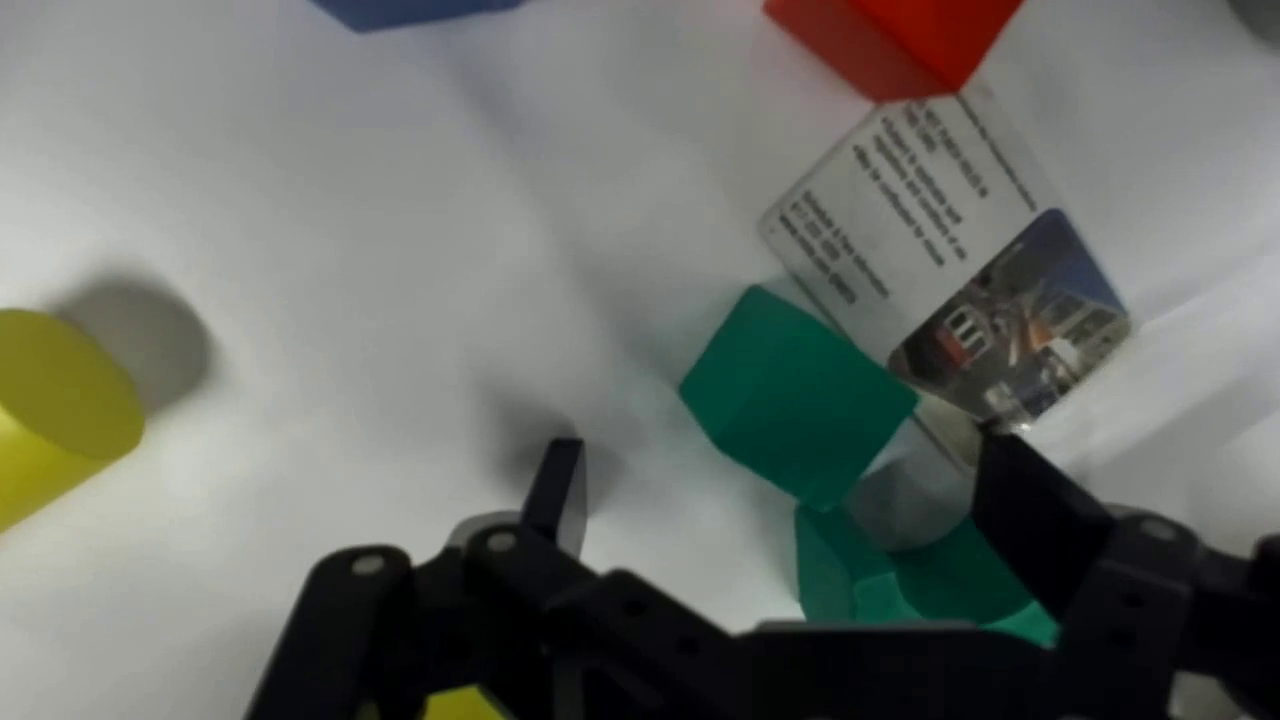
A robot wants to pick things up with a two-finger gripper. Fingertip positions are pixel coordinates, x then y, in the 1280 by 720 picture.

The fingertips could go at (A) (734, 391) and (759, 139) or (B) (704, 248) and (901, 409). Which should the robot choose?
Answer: B

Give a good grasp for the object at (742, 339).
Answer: [[653, 398], [891, 358]]

